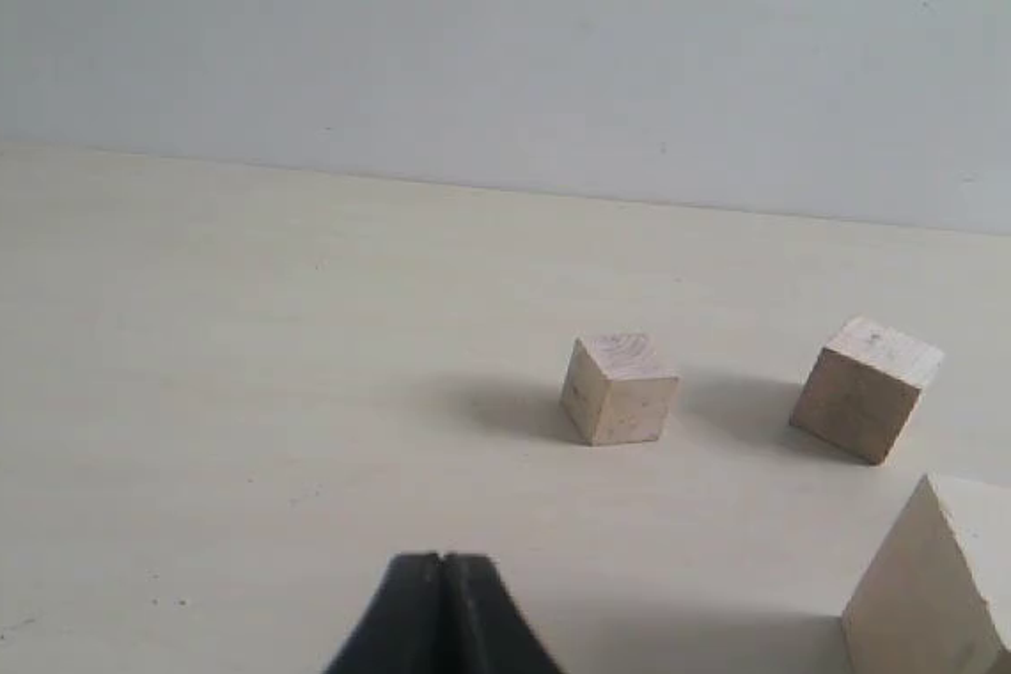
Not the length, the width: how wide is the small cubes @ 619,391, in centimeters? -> Roughly 5.7 centimeters.
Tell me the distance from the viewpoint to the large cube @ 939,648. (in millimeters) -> Roughly 280 millimeters.
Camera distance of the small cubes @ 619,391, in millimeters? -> Maybe 411 millimeters.
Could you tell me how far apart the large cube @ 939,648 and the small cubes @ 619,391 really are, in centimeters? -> It comes to 17.1 centimeters.
